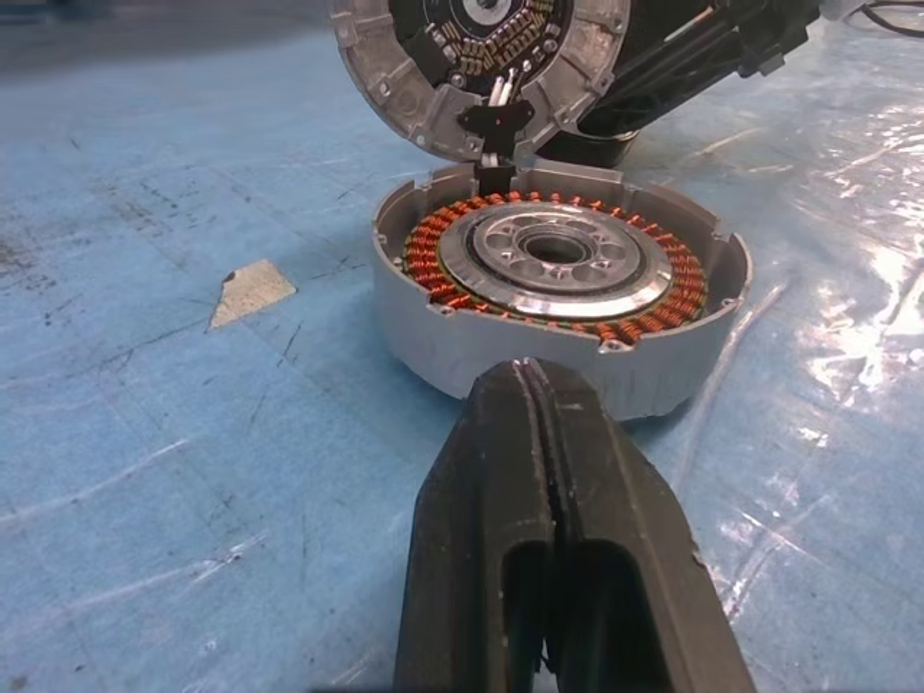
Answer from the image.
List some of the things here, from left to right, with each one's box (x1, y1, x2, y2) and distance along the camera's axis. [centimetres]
- round metal motor cover: [332, 0, 631, 162]; 17.8 cm
- round metal motor cover: [374, 162, 751, 420]; 12.4 cm
- round metal motor cover: [440, 202, 671, 321]; 16.0 cm

